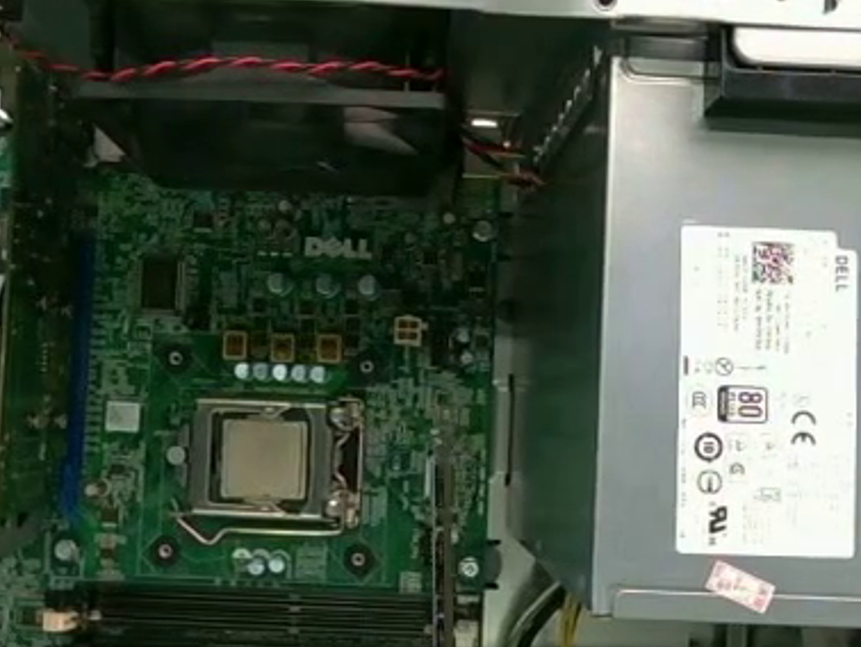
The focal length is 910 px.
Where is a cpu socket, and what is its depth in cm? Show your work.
Pixel: (269, 459)
Opposite edges: (190, 464), (361, 464)
Size in the image = 361 - 190 = 171 px
Physical size ≈ 6.6 cm
Distance = focal length × physical size / size in the image = 910 × 6.6 / 171 = 35.1 cm
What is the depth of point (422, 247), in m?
0.357
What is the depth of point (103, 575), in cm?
34.9
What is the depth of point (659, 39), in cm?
21.6
